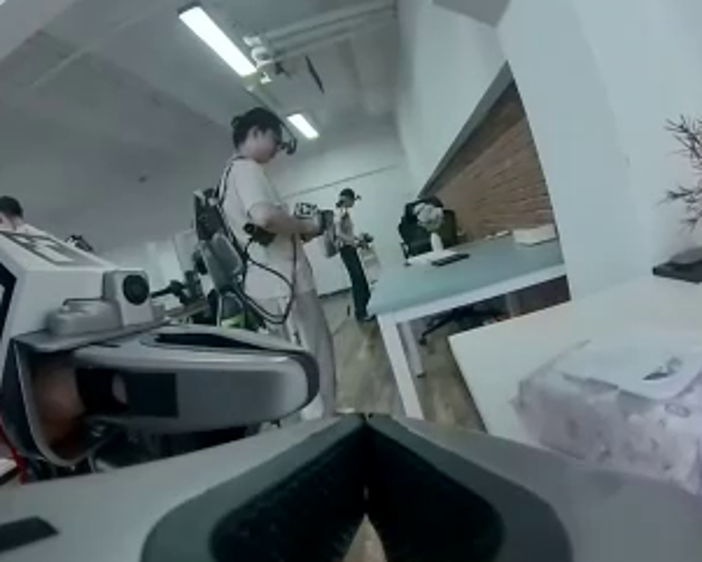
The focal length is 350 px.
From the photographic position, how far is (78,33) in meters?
2.175

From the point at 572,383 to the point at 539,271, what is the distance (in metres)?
0.891

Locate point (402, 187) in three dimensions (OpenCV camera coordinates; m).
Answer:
(0.673, -1.226, 4.483)

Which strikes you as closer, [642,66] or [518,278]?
[642,66]

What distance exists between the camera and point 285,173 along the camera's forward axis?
188.63 inches

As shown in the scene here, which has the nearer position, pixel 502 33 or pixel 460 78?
pixel 502 33

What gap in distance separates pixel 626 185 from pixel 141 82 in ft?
13.780

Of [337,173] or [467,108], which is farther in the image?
[337,173]

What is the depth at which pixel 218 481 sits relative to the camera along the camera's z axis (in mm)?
65

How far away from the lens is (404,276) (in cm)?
157.7

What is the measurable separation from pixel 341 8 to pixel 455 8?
8.264 feet

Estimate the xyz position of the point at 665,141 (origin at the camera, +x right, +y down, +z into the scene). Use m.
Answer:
(0.598, -0.257, 0.495)

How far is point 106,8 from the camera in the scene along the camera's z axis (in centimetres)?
203.1

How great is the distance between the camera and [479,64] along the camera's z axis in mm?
1254

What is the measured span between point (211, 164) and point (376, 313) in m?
4.467

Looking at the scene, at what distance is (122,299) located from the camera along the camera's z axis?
0.573 feet

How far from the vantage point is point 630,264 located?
60.0cm

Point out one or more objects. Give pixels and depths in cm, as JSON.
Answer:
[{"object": "pale pack", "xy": [644, 406], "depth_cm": 17.4}]
